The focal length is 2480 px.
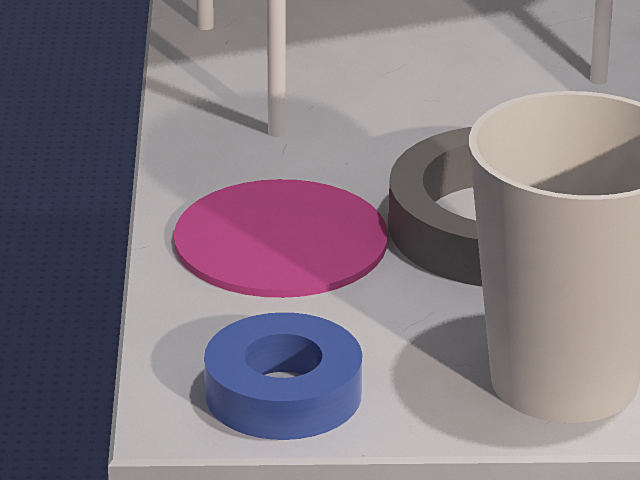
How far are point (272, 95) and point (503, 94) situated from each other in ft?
0.412

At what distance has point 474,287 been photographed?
109.0cm

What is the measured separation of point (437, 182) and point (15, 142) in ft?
5.711

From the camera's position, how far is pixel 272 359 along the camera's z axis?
3.379 ft

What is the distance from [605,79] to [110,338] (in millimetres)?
1304

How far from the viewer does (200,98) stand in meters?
1.240

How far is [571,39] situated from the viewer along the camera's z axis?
1297 millimetres

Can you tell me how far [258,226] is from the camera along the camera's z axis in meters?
1.126

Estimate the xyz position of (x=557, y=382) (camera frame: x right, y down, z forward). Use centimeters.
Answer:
(9.5, 5.7, 99.1)

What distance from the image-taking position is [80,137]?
112.24 inches

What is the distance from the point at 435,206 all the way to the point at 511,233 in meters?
0.148

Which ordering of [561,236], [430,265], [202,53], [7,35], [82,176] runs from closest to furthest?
[561,236] → [430,265] → [202,53] → [82,176] → [7,35]

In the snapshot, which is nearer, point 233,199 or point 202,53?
point 233,199

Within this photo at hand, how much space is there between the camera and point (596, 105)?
1006 mm

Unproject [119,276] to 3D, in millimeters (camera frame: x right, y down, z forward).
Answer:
(-210, 38, 2595)

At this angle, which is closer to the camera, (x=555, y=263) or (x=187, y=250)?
(x=555, y=263)

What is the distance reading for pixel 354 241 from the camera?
3.660ft

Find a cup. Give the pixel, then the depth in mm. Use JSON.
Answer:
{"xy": [560, 251], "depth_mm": 950}
